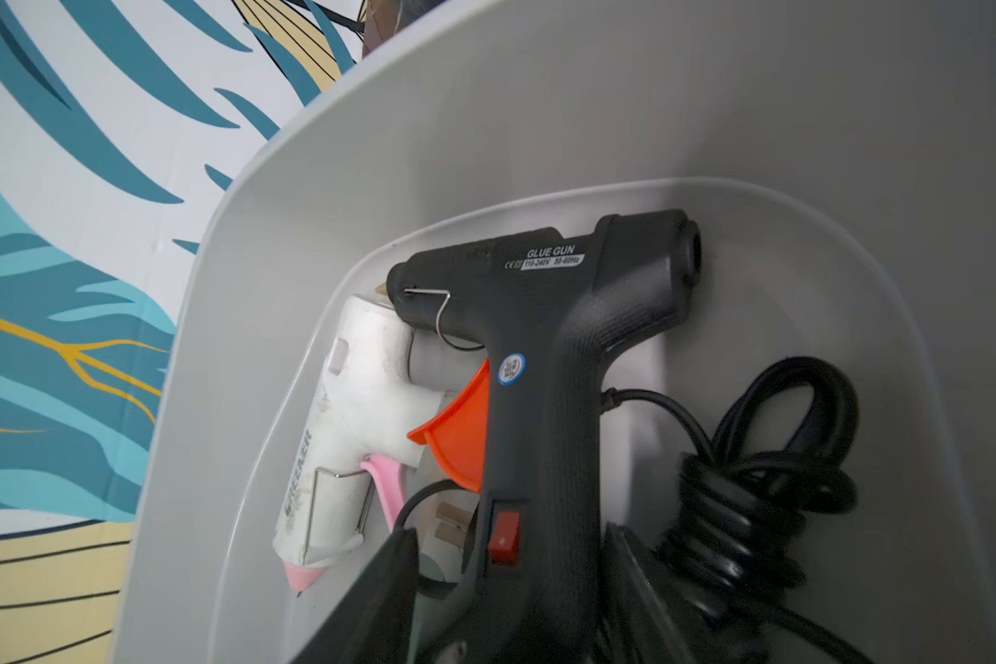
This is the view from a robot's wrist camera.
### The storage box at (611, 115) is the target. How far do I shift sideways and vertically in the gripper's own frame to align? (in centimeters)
In the tool frame, pointing the fingers straight at the storage box at (611, 115) calls for a shift of 3.2 cm right and 9.1 cm up.

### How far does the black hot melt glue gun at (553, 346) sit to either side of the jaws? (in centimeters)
1.3 cm right to line up with the black hot melt glue gun at (553, 346).

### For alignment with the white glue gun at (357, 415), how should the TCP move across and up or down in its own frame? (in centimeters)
The in-plane displacement from the gripper axis to the white glue gun at (357, 415) amounts to 7.6 cm left and 3.3 cm down.

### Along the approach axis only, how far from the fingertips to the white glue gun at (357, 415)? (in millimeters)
Around 88 mm to go.

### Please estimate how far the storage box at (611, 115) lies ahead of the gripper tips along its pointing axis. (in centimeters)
6.9 cm more.

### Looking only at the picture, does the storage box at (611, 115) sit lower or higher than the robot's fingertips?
In the picture, the storage box at (611, 115) appears higher than the robot's fingertips.

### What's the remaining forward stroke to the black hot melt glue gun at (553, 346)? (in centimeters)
3.5 cm in the pointing direction.

